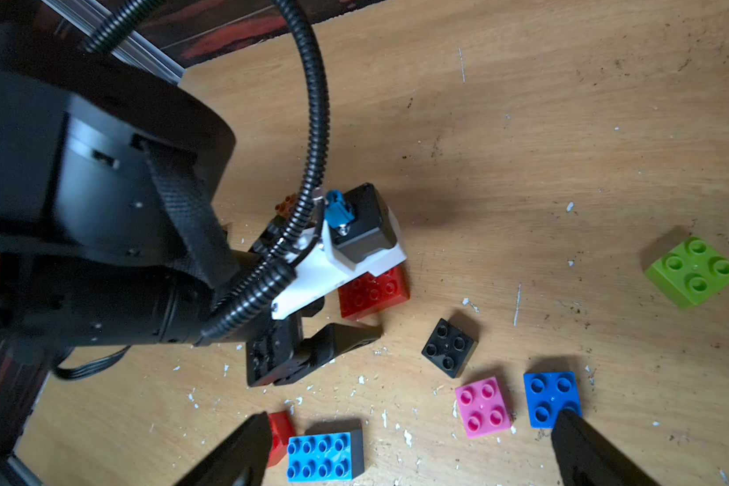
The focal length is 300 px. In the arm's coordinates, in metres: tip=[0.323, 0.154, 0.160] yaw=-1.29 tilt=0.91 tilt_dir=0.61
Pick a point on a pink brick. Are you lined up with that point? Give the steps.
Pink brick: pixel (483, 406)
Going straight down, the gripper lands at: (477, 405)
Error right in the picture ~ 0.005 m
Error up in the picture ~ -0.001 m
Picture right, in the arm's axes = (cos(yaw), sin(yaw)) = (cos(-1.29), sin(-1.29)) = (0.277, -0.961)
Picture up, in the arm's axes = (-sin(yaw), cos(yaw)) = (0.961, 0.277)
Move = error right * picture right + error up * picture up = 0.005 * (0.277, -0.961) + (-0.001) * (0.961, 0.277) = (0.000, -0.005) m
Target = tip + move = (0.323, 0.154) + (0.000, -0.005) = (0.323, 0.149) m
Length of the move = sqrt(0.000**2 + (-0.005)**2) = 0.005 m
Lined up (within 0.02 m)? 0.005 < 0.02, so yes
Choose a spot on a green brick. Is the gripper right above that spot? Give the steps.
Green brick: pixel (692, 272)
Going straight down, the gripper lands at: (477, 405)
Error right in the picture ~ 0.140 m
Error up in the picture ~ 0.074 m
Picture right, in the arm's axes = (cos(yaw), sin(yaw)) = (cos(-1.29), sin(-1.29)) = (0.277, -0.961)
Picture up, in the arm's axes = (-sin(yaw), cos(yaw)) = (0.961, 0.277)
Move = error right * picture right + error up * picture up = 0.140 * (0.277, -0.961) + 0.074 * (0.961, 0.277) = (0.110, -0.114) m
Target = tip + move = (0.323, 0.154) + (0.110, -0.114) = (0.433, 0.040) m
Length of the move = sqrt(0.110**2 + (-0.114)**2) = 0.158 m
Lined up (within 0.02 m)? 0.158 >= 0.02, so no
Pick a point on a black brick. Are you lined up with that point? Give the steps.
Black brick: pixel (450, 347)
Going straight down, the gripper lands at: (477, 405)
Error right in the picture ~ -0.017 m
Error up in the picture ~ 0.038 m
Picture right, in the arm's axes = (cos(yaw), sin(yaw)) = (cos(-1.29), sin(-1.29)) = (0.277, -0.961)
Picture up, in the arm's axes = (-sin(yaw), cos(yaw)) = (0.961, 0.277)
Move = error right * picture right + error up * picture up = -0.017 * (0.277, -0.961) + 0.038 * (0.961, 0.277) = (0.032, 0.027) m
Target = tip + move = (0.323, 0.154) + (0.032, 0.027) = (0.355, 0.181) m
Length of the move = sqrt(0.032**2 + 0.027**2) = 0.042 m
Lined up (within 0.02 m)? 0.042 >= 0.02, so no
